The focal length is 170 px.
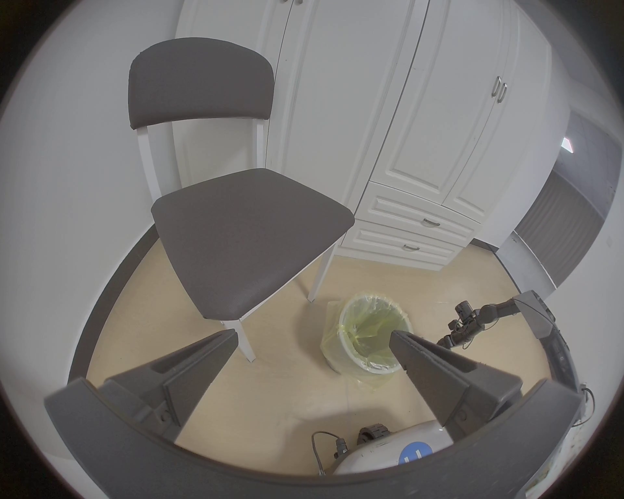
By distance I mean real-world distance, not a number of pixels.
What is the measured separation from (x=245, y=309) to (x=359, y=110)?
628mm

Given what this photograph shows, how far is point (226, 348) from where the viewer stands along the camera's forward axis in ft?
0.258

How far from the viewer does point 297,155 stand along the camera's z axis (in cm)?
55.7

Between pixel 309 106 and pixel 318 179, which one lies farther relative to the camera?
pixel 318 179

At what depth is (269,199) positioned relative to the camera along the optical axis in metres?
0.375

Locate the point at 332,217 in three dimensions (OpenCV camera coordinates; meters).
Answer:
(0.047, -0.074, 0.376)

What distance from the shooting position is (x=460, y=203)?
25.32 inches

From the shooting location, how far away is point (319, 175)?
61.1 centimetres

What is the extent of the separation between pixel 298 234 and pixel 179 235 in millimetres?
213

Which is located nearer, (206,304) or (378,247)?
(206,304)

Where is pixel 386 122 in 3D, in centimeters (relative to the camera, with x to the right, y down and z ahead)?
(25.5, -43.1, 45.8)

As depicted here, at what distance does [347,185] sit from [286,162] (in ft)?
0.821

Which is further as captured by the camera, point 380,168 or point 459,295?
point 459,295

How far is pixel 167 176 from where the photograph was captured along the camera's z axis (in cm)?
71.3

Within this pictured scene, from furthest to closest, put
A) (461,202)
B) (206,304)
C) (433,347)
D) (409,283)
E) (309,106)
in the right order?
(409,283) > (461,202) > (309,106) > (206,304) > (433,347)

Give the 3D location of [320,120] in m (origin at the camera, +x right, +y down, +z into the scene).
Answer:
(0.028, -0.426, 0.470)

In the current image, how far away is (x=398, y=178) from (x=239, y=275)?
0.667 metres

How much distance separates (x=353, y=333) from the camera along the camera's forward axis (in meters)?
0.536

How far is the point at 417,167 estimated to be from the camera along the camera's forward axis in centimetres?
55.9

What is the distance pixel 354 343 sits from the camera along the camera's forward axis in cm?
52.0

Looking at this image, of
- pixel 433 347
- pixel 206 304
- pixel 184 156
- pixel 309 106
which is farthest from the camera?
pixel 184 156

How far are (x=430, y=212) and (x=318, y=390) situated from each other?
875mm

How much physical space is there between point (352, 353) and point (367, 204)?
1.876 ft
